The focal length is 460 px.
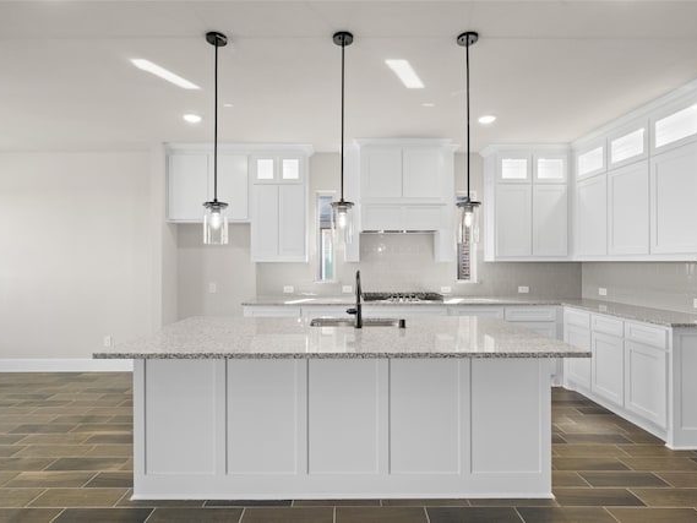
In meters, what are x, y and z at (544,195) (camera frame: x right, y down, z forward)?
(2.16, -0.73, 5.08)

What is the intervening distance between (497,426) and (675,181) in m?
2.46

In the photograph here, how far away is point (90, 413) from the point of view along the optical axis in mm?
3918

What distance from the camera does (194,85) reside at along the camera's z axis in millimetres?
3368

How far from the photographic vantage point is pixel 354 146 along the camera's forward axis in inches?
198

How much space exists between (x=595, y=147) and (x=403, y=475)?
378 cm

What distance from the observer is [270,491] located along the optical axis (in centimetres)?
251

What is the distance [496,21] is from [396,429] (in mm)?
2289

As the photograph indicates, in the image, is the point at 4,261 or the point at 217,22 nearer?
the point at 217,22

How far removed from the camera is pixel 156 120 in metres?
4.19

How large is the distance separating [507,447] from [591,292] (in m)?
3.46

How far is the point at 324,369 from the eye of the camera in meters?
2.50

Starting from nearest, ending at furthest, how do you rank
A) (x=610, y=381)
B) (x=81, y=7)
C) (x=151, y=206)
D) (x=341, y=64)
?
(x=81, y=7)
(x=341, y=64)
(x=610, y=381)
(x=151, y=206)

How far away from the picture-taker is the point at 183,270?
17.8 ft

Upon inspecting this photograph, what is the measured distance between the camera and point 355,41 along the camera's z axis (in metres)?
2.70

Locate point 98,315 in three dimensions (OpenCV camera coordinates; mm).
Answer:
(-2937, 634, 5343)

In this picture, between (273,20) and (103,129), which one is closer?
(273,20)

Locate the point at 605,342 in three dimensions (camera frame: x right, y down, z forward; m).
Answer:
(2.21, 0.70, 3.98)

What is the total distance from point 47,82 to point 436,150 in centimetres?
356

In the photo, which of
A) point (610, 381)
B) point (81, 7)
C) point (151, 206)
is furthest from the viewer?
point (151, 206)

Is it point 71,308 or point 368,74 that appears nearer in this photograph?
point 368,74

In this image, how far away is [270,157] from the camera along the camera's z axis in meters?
5.09

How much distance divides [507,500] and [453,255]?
3068 millimetres
